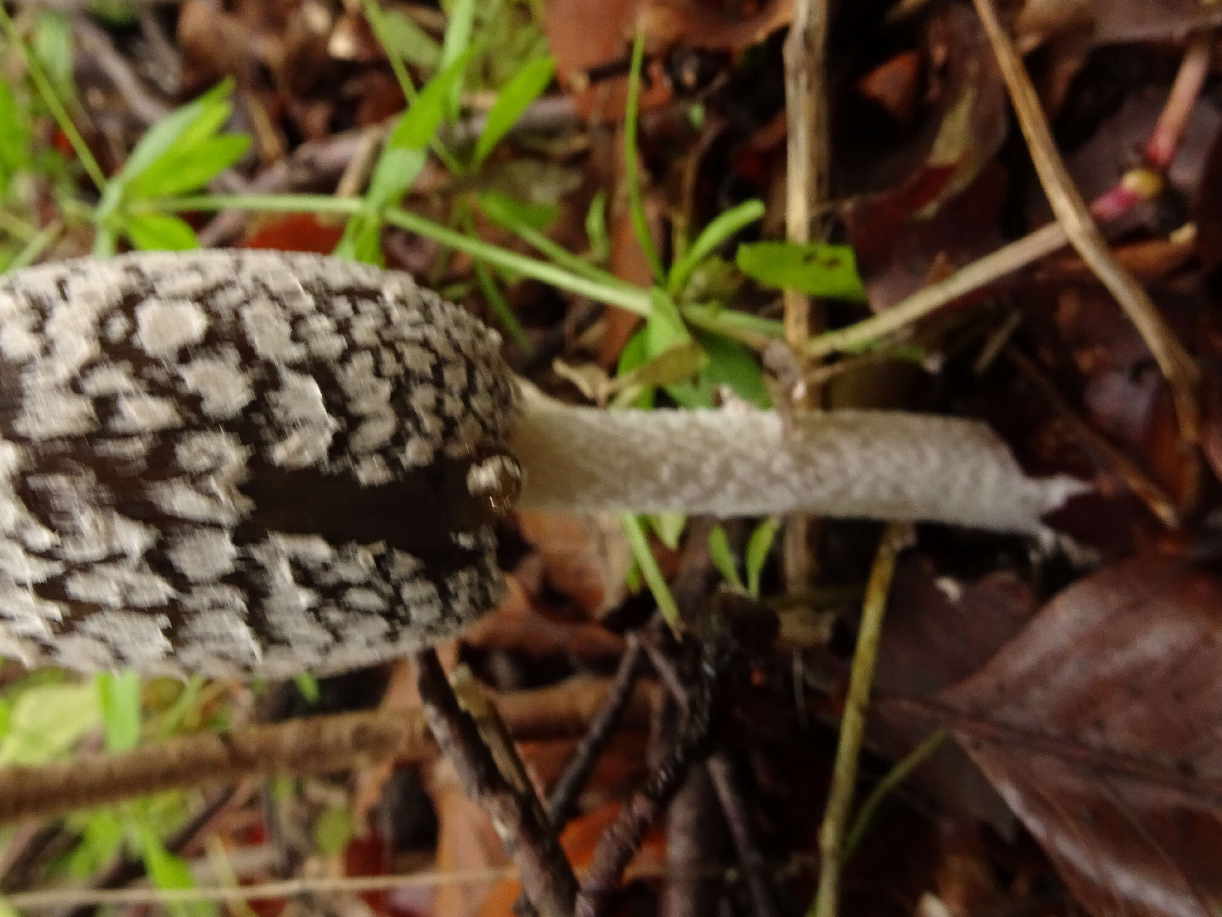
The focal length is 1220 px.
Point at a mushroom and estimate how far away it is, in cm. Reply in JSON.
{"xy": [281, 462], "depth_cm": 11.7}
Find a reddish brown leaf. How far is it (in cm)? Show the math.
Position in the image: (936, 173)
Endpoints: (890, 304), (976, 17)
Apparent span = sqrt((976 - 890)**2 + (304 - 17)**2) = 300 px
Physical span ~ 3.7 cm
Depth = focal length * physical span / apparent span = 1220 * 3.7 / 300 = 15.0 cm
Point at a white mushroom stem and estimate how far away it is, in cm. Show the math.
Position in the image: (776, 466)
Endpoints: (510, 443), (1083, 485)
Apparent span = sqrt((1083 - 510)**2 + (485 - 443)**2) = 575 px
Physical span ~ 7.3 cm
Depth = focal length * physical span / apparent span = 1220 * 7.3 / 575 = 15.5 cm
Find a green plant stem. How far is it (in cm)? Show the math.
Position in the image: (489, 256)
Endpoints: (140, 210), (777, 329)
Apparent span = sqrt((777 - 140)**2 + (329 - 210)**2) = 648 px
Physical span ~ 8.8 cm
Depth = focal length * physical span / apparent span = 1220 * 8.8 / 648 = 16.6 cm
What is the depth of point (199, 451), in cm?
11.6
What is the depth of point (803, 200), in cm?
15.8
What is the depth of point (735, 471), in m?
0.155
